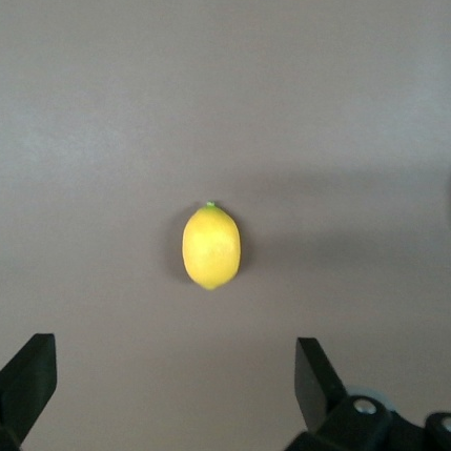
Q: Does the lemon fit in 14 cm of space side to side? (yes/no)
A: yes
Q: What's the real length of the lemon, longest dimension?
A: 9.5 cm
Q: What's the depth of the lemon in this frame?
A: 42.5 cm
